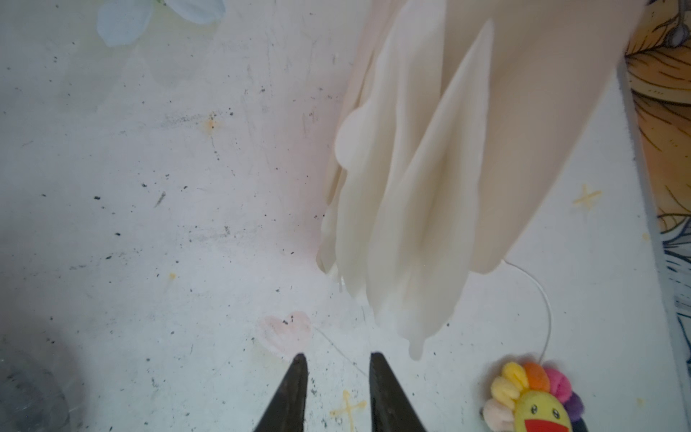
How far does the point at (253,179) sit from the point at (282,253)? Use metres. approx. 0.05 metres
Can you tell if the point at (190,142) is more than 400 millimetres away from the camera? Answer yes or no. no
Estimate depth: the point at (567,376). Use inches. approx. 7 inches
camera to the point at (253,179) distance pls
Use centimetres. approx. 17 centimetres
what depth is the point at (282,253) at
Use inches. approx. 7 inches
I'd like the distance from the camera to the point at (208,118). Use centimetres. approx. 17 centimetres
